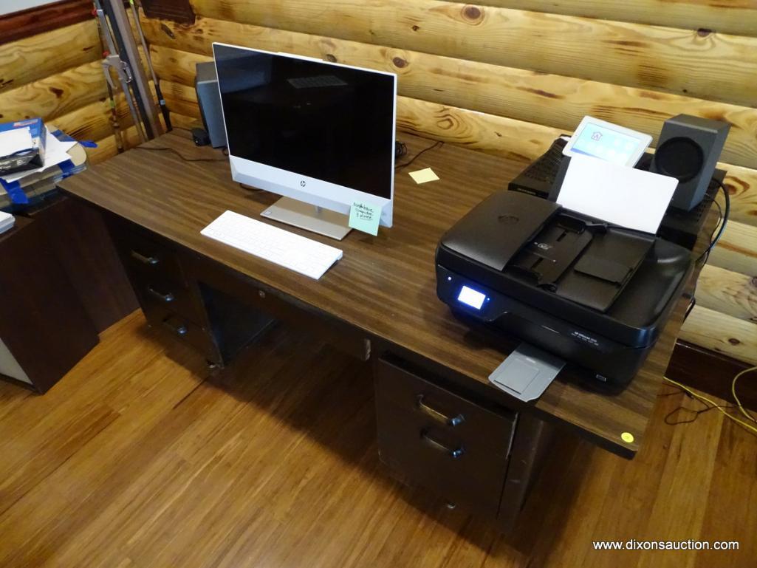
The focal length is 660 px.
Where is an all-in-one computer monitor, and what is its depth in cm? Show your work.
Location: (309, 134)
Endpoints: (213, 45), (391, 213)
Span in pixels = sqrt((391 - 213)**2 + (213 - 45)**2) = 245 px
Real span ~ 58.2 cm
Depth = focal length * real span / span in pixels = 660 * 58.2 / 245 = 156.8 cm
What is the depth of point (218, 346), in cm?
199.7
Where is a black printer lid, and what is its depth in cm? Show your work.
Location: (518, 230)
Endpoints: (450, 230), (666, 306)
Span in pixels = sqrt((666 - 450)**2 + (306 - 230)**2) = 229 px
Real span ~ 41.9 cm
Depth = focal length * real span / span in pixels = 660 * 41.9 / 229 = 120.8 cm
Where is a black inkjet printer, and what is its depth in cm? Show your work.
Location: (561, 281)
Endpoints: (438, 245), (668, 314)
Span in pixels = sqrt((668 - 438)**2 + (314 - 245)**2) = 240 px
Real span ~ 43.6 cm
Depth = focal length * real span / span in pixels = 660 * 43.6 / 240 = 119.9 cm
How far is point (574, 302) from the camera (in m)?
1.144
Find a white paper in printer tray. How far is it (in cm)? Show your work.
Location: (616, 192)
Endpoints: (563, 182), (668, 204)
Span in pixels = sqrt((668 - 563)**2 + (204 - 182)**2) = 107 px
Real span ~ 21.2 cm
Depth = focal length * real span / span in pixels = 660 * 21.2 / 107 = 130.8 cm
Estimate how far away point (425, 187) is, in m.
1.778
